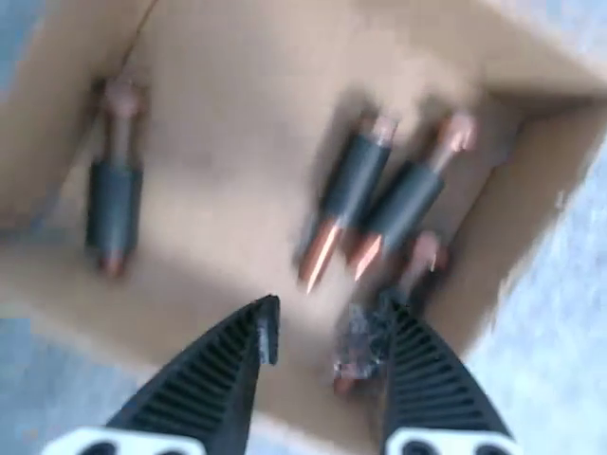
**Question:** depth of pixel (92, 329)
Give it in centimeters.
**Answer:** 13.1

**Question:** Report the depth value at pixel (329, 362). Give it in centimeters.
**Answer:** 18.2

**Question:** Depth-wise, pixel (361, 392) or pixel (39, 264): which comes first?
**Answer:** pixel (39, 264)

**Question:** farther from camera: pixel (457, 100) or pixel (78, 81)?
**Answer:** pixel (457, 100)

**Question:** Camera-to-pixel (122, 128) range? Give it in centimeters.
**Answer:** 15.1

**Question:** How much distance lies between pixel (78, 81) and pixel (329, 362), point to point? Give it in centimeters.
**Answer:** 14.1

**Question:** how far is pixel (122, 128) from pixel (361, 392) in real life
Give it in centimeters.
**Answer:** 13.9

